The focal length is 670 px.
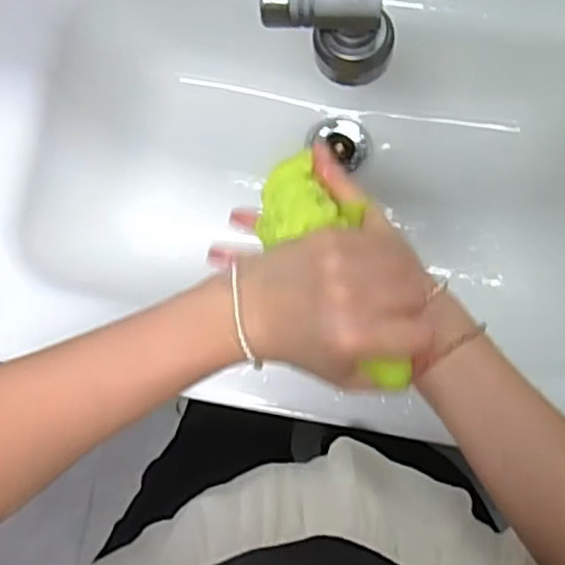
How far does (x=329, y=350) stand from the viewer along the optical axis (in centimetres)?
32.7

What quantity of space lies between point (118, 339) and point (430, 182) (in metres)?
0.433

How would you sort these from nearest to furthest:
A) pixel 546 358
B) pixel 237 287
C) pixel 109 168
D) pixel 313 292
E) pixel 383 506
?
pixel 313 292 < pixel 237 287 < pixel 383 506 < pixel 546 358 < pixel 109 168

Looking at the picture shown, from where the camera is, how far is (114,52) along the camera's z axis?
63.7cm

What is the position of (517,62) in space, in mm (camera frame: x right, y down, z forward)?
(225, -210, 617)

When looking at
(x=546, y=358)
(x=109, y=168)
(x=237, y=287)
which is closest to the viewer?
(x=237, y=287)

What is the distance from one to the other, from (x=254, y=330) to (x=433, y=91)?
1.386 ft

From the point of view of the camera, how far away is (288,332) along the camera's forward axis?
0.341 m

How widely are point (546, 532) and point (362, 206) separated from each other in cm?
20.1

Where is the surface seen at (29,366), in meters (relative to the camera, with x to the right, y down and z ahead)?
(-0.128, 0.042, 0.353)

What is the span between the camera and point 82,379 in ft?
1.132

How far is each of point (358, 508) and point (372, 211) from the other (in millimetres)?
184

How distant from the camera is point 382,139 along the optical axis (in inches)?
27.89

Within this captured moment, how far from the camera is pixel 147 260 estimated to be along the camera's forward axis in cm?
73.0

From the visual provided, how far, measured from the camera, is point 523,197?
638 millimetres

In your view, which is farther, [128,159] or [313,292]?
[128,159]

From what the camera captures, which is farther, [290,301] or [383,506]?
[383,506]

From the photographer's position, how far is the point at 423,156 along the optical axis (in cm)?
69.4

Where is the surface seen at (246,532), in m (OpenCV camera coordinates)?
(-0.021, 0.149, 0.426)

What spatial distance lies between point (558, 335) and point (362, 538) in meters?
0.297

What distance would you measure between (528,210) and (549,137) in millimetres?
72

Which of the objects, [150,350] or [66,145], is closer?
[150,350]

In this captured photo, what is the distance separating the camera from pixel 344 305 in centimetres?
32.0
